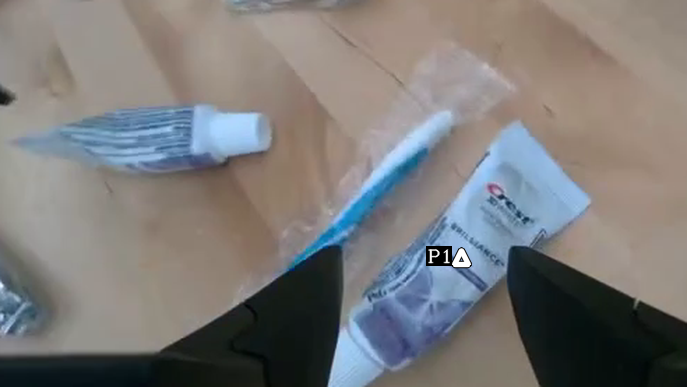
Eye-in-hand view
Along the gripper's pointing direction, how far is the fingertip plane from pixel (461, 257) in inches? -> 0.8 in.
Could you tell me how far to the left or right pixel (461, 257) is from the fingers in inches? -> 0.4 in right.
